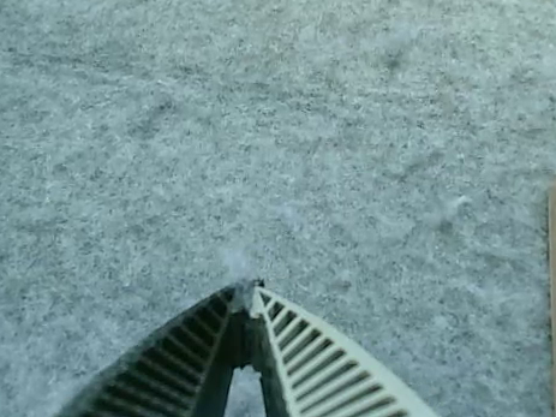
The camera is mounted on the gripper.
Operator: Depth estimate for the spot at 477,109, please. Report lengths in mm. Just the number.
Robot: 191
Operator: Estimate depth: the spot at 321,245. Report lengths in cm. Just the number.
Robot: 17.4
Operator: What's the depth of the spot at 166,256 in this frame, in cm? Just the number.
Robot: 17.5
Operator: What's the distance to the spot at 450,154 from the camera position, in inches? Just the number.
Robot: 7.3
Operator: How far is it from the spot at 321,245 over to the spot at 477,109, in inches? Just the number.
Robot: 2.9
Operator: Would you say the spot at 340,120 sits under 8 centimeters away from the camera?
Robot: No.
